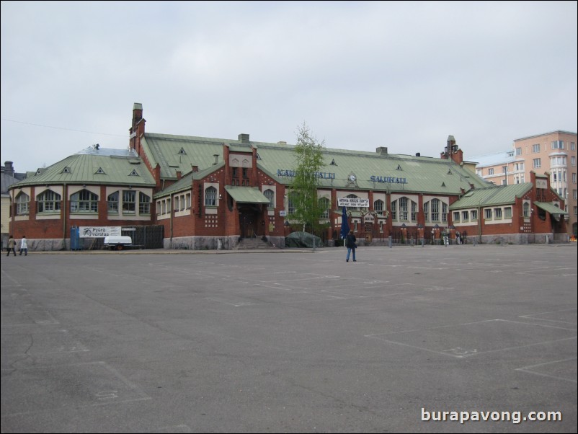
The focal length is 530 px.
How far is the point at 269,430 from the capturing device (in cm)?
603

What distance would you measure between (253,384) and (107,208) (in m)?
67.0

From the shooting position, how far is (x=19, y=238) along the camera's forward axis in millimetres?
67375

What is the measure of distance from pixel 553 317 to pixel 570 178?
5.75ft

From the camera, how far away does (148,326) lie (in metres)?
12.5

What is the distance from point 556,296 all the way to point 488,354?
7.38 ft

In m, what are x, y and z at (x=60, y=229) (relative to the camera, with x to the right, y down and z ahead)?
(-29.33, 1.62, 67.62)

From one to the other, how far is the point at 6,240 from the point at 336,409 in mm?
6308

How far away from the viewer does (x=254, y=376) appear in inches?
327

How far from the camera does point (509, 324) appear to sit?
11.3 meters

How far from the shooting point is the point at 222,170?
2493 inches

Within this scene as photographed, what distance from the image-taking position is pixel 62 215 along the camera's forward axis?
68.0 meters

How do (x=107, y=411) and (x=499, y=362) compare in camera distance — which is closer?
(x=107, y=411)

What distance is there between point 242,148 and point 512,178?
63.3 m

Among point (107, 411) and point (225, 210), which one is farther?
point (225, 210)

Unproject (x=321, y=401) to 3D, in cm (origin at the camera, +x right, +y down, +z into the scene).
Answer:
(44, 247, 705)

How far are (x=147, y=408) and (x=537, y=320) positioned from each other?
776 centimetres

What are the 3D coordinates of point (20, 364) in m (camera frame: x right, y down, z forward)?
(-4.27, 2.34, 8.37)

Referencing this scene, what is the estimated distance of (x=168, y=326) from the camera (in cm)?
1256

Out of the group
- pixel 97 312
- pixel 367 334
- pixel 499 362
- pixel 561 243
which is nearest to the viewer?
pixel 561 243

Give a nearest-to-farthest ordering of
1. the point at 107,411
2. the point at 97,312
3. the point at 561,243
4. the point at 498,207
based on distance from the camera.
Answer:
the point at 561,243, the point at 107,411, the point at 97,312, the point at 498,207

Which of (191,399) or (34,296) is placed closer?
(191,399)

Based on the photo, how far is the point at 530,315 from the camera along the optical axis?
12.0m
